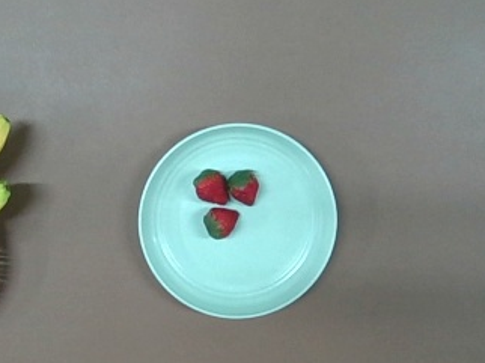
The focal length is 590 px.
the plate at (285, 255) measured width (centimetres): 20.0
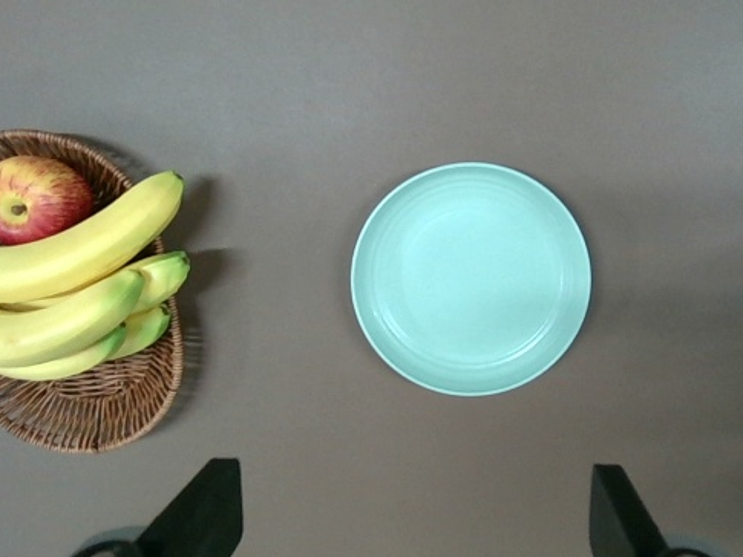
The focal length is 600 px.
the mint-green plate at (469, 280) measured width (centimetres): 20.1
